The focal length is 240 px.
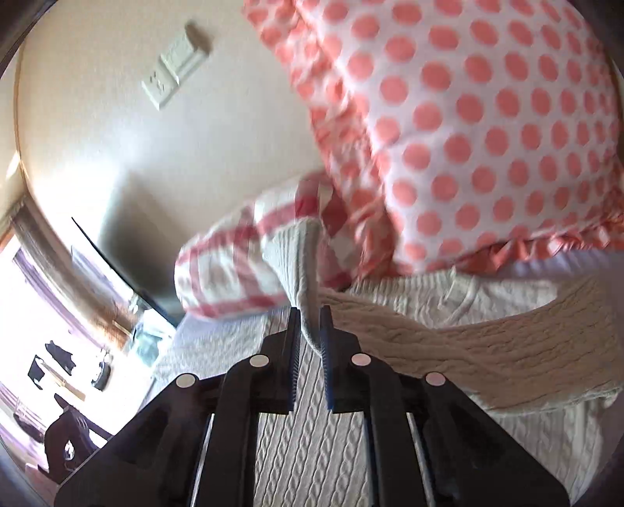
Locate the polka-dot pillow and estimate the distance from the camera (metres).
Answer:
(488, 128), 0.150 metres

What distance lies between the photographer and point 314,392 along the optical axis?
250mm

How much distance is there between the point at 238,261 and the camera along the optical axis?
0.35m

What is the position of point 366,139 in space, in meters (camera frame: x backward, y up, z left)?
(-0.248, 0.132, -0.062)

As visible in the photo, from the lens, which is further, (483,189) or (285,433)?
(285,433)

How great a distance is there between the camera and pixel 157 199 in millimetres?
542

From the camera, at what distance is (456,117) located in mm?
158

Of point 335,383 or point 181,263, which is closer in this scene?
point 335,383

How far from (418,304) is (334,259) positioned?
0.383ft

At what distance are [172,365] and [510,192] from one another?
646mm

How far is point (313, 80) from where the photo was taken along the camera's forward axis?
0.22m

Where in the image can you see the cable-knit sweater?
(312, 449)

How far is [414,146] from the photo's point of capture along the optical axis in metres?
0.19

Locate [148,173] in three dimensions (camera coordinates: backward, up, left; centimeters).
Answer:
(-48.1, 20.7, 41.4)

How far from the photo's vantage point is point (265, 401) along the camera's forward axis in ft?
0.21

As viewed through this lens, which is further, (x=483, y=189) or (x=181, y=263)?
(x=181, y=263)

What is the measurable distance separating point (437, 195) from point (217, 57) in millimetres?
370

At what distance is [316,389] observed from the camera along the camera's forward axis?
252mm

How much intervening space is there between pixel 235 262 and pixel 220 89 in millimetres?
285
